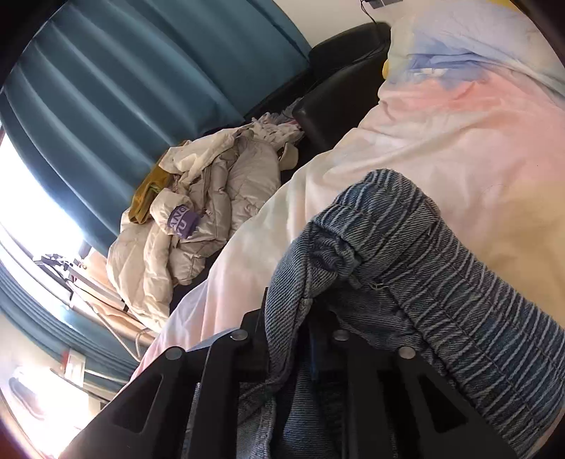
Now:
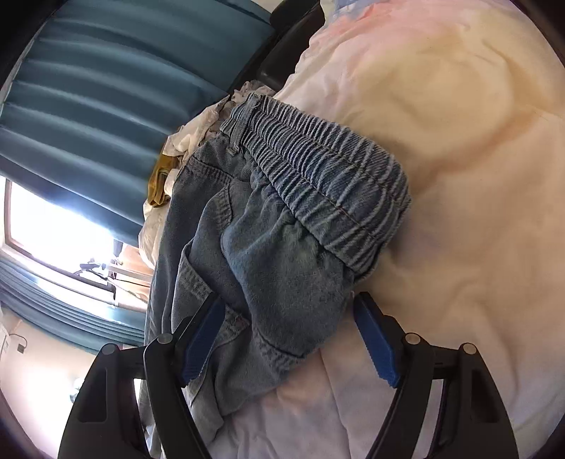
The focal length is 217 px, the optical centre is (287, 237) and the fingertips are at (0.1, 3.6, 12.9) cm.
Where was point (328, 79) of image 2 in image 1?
[471, 182]
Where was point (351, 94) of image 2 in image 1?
[499, 221]
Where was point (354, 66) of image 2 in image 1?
[509, 182]
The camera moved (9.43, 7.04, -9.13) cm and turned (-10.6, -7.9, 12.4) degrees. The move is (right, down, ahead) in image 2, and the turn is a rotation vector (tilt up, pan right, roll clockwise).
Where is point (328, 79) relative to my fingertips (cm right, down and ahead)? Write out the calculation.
In image 1: (471, 182)
Lens distortion: too large to triangulate
Depth by eye ~ 17.7 cm
Right of the camera ~ 4.2 cm
Down from the camera ~ -16.3 cm
From the fingertips = (right, down, depth) - fingertips = (4.2, -16.3, 17.7) - (0.1, 3.6, 12.9) = (4.1, -19.9, 4.8) cm
Between the fingers? no
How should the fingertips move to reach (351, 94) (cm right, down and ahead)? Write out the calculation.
In image 1: (499, 221)
Lens distortion: too large to triangulate
Depth by eye ~ 15.6 cm
Right of the camera ~ 5.7 cm
Down from the camera ~ -12.7 cm
From the fingertips = (right, down, depth) - fingertips = (5.7, -12.7, 15.6) - (0.1, 3.6, 12.9) = (5.6, -16.3, 2.7) cm
Between the fingers? no
